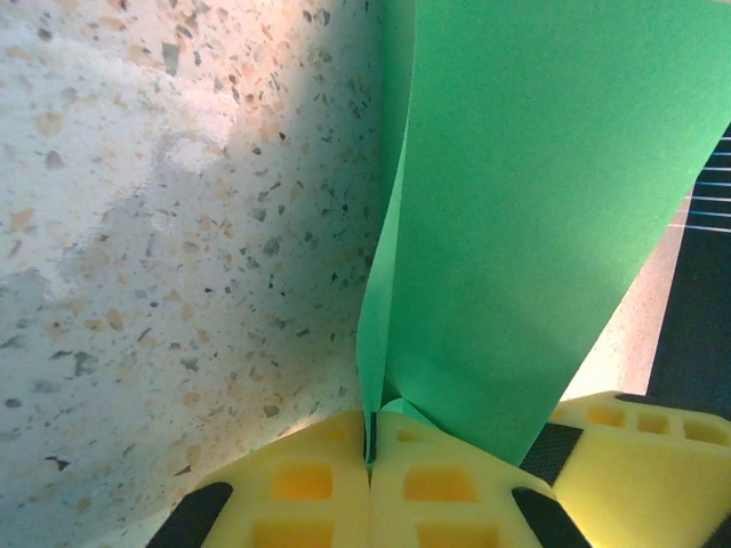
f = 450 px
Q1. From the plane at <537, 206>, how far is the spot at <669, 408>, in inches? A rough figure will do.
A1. 3 in

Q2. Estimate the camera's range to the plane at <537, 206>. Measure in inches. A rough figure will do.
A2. 3 in, roughly.

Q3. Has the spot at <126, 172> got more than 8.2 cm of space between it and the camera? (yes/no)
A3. no

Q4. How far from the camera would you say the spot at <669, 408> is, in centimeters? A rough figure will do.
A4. 13 cm.

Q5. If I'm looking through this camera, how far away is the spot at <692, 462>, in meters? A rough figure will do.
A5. The depth is 0.11 m.

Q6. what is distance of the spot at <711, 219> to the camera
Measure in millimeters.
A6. Its depth is about 524 mm.

